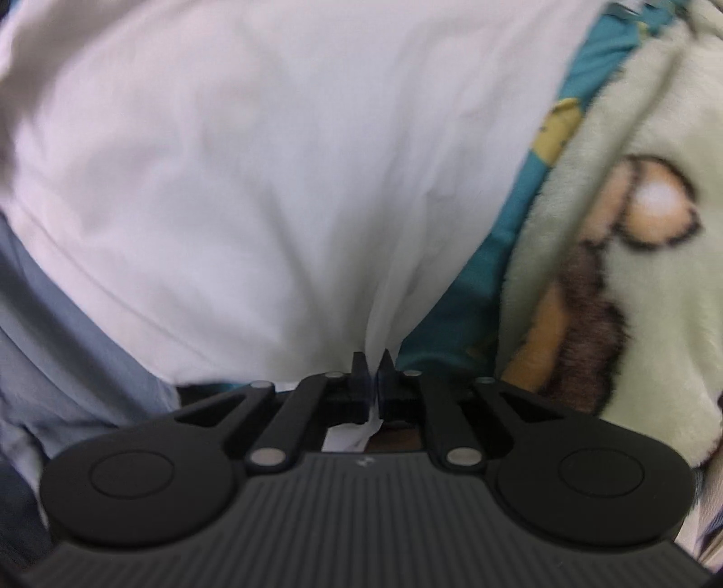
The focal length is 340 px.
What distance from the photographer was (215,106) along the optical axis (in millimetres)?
134

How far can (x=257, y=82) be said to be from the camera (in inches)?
5.33

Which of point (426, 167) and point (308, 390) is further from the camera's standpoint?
point (426, 167)

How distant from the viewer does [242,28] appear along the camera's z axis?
0.423 feet

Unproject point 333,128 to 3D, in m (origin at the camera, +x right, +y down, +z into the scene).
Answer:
(-0.016, -0.072, 0.148)

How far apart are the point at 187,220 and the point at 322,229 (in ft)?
0.214

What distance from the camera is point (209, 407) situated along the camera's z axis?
0.074 metres

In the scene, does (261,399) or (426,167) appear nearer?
(261,399)

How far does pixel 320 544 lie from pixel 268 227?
0.132 metres

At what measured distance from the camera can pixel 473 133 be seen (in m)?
0.156

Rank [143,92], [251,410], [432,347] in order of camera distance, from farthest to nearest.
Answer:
[432,347]
[143,92]
[251,410]

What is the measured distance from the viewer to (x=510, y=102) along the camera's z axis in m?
0.157

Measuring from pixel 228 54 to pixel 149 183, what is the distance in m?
0.076

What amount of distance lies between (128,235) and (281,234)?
0.271 ft

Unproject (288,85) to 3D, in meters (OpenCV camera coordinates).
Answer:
(-0.037, -0.093, 0.138)

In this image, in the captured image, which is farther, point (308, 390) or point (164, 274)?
point (164, 274)

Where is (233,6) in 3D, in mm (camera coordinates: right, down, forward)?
(-73, -150, 126)

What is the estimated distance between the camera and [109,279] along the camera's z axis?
0.138 metres

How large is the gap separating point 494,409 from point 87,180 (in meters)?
0.211

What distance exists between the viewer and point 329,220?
158mm

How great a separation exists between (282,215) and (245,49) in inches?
3.57

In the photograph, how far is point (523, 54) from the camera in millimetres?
151

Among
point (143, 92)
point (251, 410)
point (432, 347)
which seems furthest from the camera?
point (432, 347)
